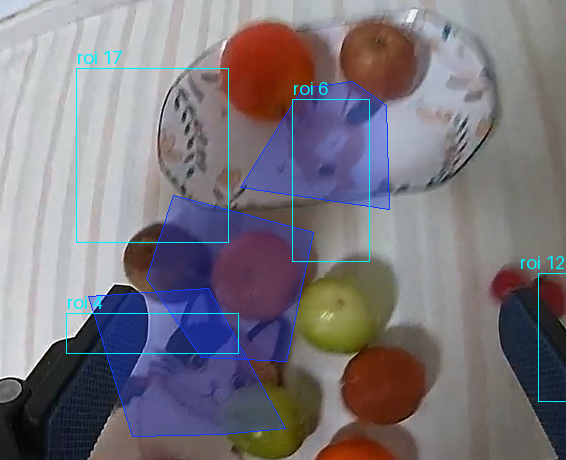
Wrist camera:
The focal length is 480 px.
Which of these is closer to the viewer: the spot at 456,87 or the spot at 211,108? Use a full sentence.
The spot at 456,87 and the spot at 211,108 differ in depth, and the closer of them is the spot at 456,87.

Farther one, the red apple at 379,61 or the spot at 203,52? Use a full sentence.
Of the red apple at 379,61 and the spot at 203,52, the one farther from the camera is the spot at 203,52.

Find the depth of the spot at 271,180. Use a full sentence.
Seen from the camera, the spot at 271,180 lies at a depth of 37.6 cm.

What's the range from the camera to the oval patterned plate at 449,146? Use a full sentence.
The oval patterned plate at 449,146 is at a depth of 33.7 cm.

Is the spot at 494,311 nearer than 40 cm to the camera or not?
Yes

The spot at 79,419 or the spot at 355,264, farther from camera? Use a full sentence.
Comparing the spot at 79,419 with the spot at 355,264, the object at greater depth is the spot at 355,264.

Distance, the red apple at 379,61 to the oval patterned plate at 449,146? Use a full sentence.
Between the red apple at 379,61 and the oval patterned plate at 449,146, the distance is 8.3 cm.

